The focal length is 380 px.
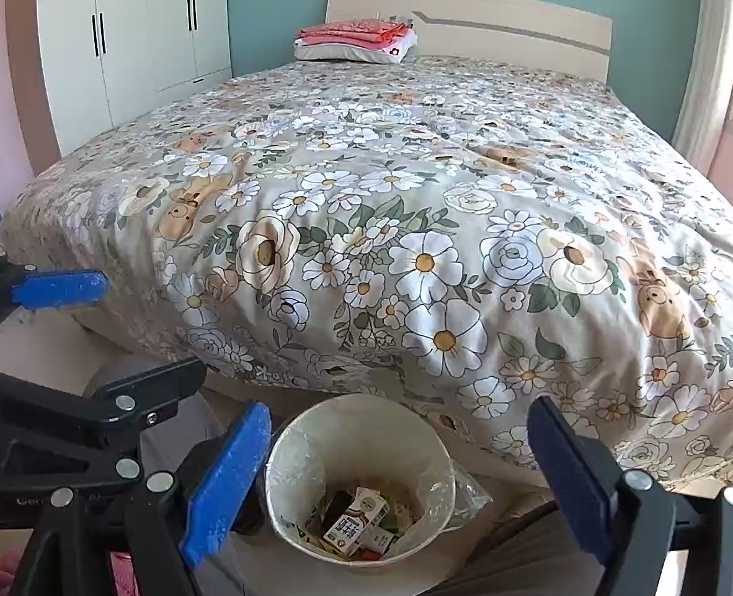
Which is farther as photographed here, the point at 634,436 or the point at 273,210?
the point at 273,210

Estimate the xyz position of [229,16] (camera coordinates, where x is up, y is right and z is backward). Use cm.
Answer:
(217.6, -111.2, -222.2)

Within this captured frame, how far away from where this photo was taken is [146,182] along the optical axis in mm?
527

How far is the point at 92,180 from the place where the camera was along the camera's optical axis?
56.3 cm

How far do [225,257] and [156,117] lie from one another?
955 millimetres

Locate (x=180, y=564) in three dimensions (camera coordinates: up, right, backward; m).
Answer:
(-0.047, -0.035, -0.050)

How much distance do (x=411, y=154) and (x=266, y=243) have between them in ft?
0.942

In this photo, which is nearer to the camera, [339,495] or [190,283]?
[190,283]

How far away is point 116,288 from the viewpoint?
1.737ft

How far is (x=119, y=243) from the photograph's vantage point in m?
0.475

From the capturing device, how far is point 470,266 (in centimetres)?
35.5

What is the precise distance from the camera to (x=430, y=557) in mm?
582

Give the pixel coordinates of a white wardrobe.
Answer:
(134, 23)

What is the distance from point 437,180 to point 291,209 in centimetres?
18.7

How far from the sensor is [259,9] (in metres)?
2.137

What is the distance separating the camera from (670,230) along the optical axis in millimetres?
414

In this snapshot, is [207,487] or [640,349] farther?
[640,349]

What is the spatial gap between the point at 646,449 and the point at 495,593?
0.265 m
